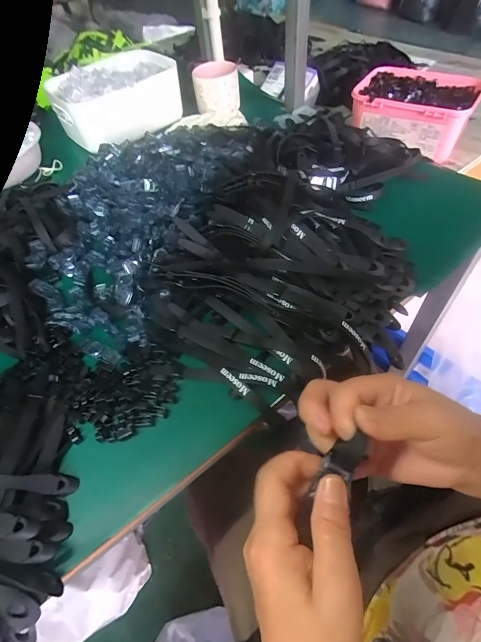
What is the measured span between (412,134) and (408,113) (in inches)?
1.59

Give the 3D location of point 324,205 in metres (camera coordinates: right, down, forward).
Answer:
(0.112, -0.154, 0.478)

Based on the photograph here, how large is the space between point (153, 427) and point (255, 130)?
21.48 inches

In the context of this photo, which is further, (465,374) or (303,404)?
(465,374)

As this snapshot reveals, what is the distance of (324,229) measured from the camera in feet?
1.402

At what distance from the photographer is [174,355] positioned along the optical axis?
391 millimetres

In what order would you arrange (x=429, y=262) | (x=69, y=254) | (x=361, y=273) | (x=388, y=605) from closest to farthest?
(x=388, y=605) → (x=361, y=273) → (x=429, y=262) → (x=69, y=254)

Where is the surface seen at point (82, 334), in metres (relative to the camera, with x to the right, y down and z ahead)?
(-0.184, 0.016, 0.414)

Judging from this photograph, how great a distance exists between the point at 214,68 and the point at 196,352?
63.9 centimetres

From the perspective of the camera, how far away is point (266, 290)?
40.3 cm

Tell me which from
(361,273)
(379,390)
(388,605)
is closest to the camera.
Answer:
(379,390)

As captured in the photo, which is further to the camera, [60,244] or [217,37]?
[217,37]

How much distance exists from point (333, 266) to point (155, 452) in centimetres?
27.1

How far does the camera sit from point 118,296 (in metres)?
0.414

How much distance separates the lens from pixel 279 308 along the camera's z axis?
38.6 cm

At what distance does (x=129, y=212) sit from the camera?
19.41 inches

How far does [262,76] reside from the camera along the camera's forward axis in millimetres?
1118

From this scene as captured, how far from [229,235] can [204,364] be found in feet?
0.528

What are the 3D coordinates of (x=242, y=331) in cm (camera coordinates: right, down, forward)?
(0.2, 1.1, 39.7)

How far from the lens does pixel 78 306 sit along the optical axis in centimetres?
42.7

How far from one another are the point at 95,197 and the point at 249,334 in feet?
1.132

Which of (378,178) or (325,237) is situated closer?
(325,237)

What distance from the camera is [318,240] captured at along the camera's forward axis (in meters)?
0.417
